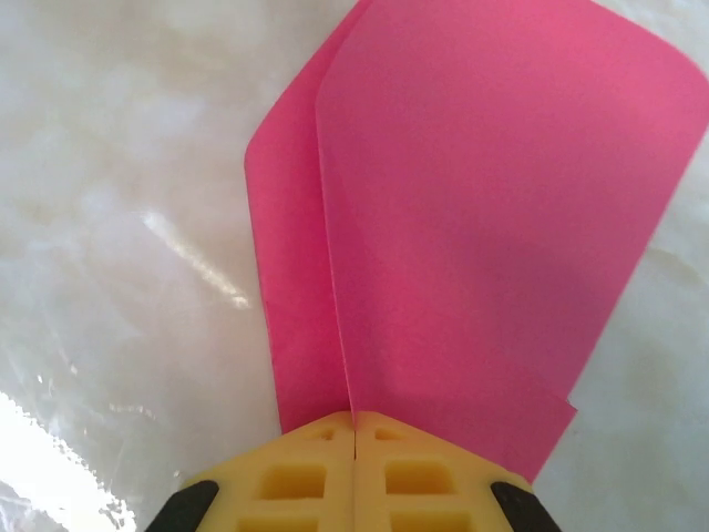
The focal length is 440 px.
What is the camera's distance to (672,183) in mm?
118

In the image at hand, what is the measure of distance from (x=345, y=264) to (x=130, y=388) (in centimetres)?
5.2

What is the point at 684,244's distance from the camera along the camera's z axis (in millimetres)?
120

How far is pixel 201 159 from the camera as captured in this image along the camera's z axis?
0.099m

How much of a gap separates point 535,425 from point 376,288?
0.165 feet

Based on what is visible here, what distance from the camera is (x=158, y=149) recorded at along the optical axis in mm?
98

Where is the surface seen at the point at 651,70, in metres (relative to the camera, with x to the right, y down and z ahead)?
(0.084, -0.057, 0.122)

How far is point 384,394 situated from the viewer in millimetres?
96

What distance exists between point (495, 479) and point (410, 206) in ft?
0.200

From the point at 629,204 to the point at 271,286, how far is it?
3.74 inches

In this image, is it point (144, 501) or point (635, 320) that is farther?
point (635, 320)

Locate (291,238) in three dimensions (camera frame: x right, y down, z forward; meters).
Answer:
(-0.014, -0.007, 0.098)

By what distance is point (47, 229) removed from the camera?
0.300 feet

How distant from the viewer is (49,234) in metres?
0.091

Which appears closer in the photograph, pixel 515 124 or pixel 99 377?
pixel 99 377

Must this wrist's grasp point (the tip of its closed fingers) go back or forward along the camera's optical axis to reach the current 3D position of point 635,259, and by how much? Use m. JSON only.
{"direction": "forward", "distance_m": 0.020}

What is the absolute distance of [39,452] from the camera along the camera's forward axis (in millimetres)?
86

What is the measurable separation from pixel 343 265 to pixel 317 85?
0.146ft

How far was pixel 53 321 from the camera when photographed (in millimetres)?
89

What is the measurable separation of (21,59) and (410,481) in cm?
11.8

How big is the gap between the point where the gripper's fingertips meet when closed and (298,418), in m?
0.013

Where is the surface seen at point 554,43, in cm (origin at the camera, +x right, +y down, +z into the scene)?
(5.4, -6.1, 11.6)

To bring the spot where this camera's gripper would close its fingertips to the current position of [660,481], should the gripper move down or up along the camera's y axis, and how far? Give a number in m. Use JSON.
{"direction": "down", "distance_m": 0.018}

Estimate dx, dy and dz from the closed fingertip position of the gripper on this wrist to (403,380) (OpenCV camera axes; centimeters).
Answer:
(1.0, -1.1, 0.4)

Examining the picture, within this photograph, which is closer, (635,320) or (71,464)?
(71,464)
